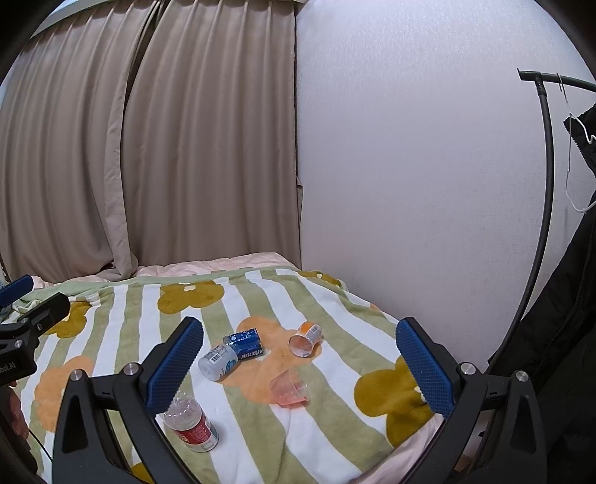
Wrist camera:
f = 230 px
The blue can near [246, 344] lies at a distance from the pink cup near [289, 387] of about 0.148 metres.
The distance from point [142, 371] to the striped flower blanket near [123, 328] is 0.650 metres.
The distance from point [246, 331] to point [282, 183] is 1.004 metres.
